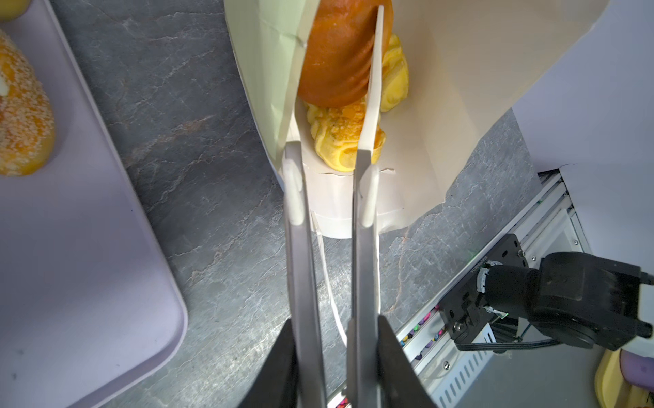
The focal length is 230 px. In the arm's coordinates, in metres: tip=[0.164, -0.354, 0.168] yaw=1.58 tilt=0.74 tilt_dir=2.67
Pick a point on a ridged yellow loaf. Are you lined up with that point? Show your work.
Ridged yellow loaf: at (340, 136)
Going straight down, the gripper lands at: (329, 333)
Offset right in the picture ≈ 0.032 m
Offset up in the picture ≈ 0.109 m
Picture right, in the arm's axes = (cos(yaw), sin(yaw)) = (cos(1.58), sin(1.58)) = (-0.009, 1.000)
Picture up, in the arm's axes = (-sin(yaw), cos(yaw)) = (-1.000, -0.009)
Move = offset right × picture right + offset up × picture up = 0.032 × (-0.009, 1.000) + 0.109 × (-1.000, -0.009) = (-0.109, 0.031) m
Goal = tip + move = (0.164, -0.354) + (-0.109, 0.031) = (0.055, -0.323) m
Distance to move = √((-0.109)² + 0.031²) = 0.113 m
Lined up (within 0.02 m)? 0.113 ≥ 0.02, so no
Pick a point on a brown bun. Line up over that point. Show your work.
Brown bun: at (336, 52)
Going straight down, the gripper lands at: (329, 333)
Offset right in the picture ≈ 0.013 m
Offset up in the picture ≈ 0.141 m
Picture right, in the arm's axes = (cos(yaw), sin(yaw)) = (cos(1.58), sin(1.58)) = (-0.009, 1.000)
Picture up, in the arm's axes = (-sin(yaw), cos(yaw)) = (-1.000, -0.009)
Move = offset right × picture right + offset up × picture up = 0.013 × (-0.009, 1.000) + 0.141 × (-1.000, -0.009) = (-0.141, 0.012) m
Goal = tip + move = (0.164, -0.354) + (-0.141, 0.012) = (0.023, -0.342) m
Distance to move = √((-0.141)² + 0.012²) = 0.142 m
Lined up to begin with (within 0.02 m)? 0.142 ≥ 0.02, so no
